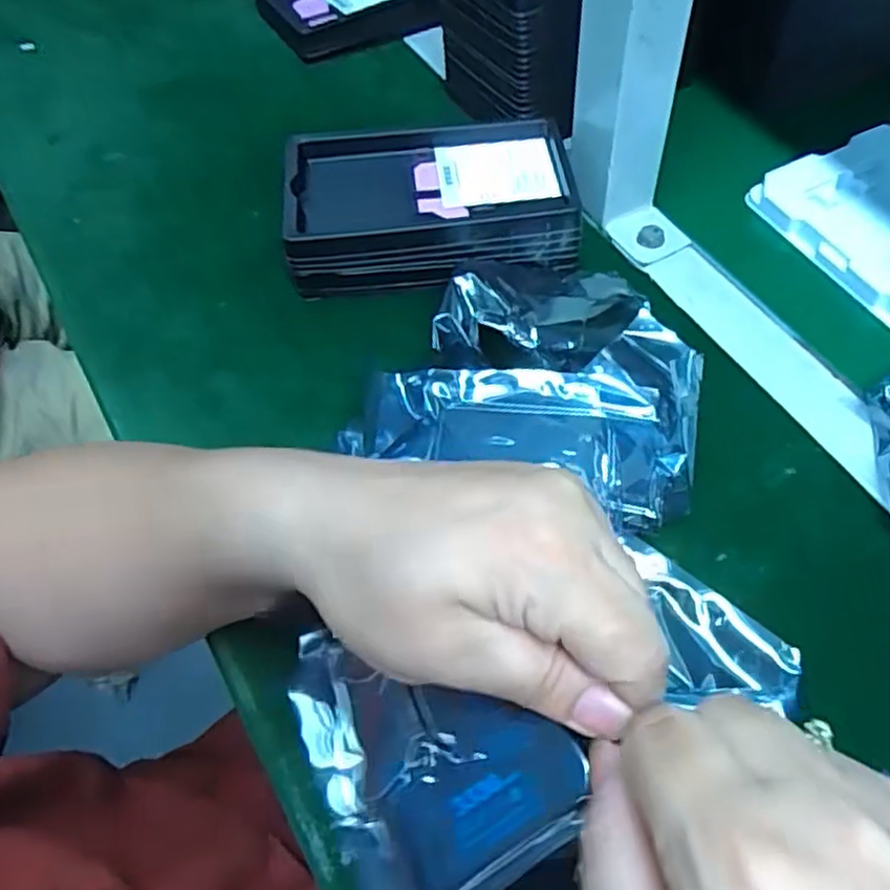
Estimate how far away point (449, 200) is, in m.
0.399
